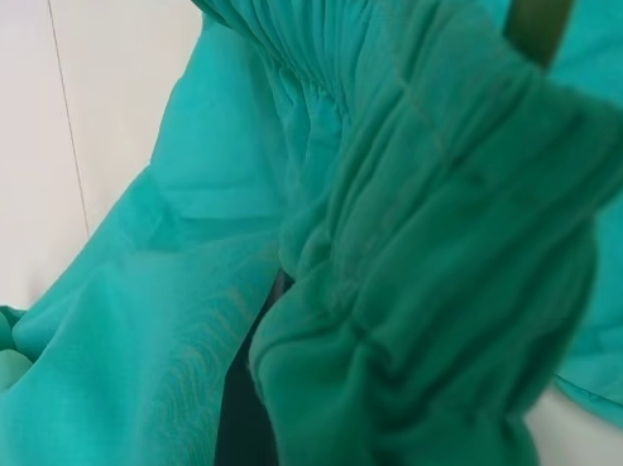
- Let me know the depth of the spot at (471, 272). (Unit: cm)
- Roughly 8.5 centimetres.
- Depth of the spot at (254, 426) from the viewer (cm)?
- Estimated at 6.6 centimetres.
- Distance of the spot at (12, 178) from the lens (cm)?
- Approximately 25.7 centimetres.
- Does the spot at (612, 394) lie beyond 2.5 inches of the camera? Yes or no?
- Yes.
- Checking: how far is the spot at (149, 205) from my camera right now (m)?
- The depth is 0.150 metres.
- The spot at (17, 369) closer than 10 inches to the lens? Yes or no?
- Yes.
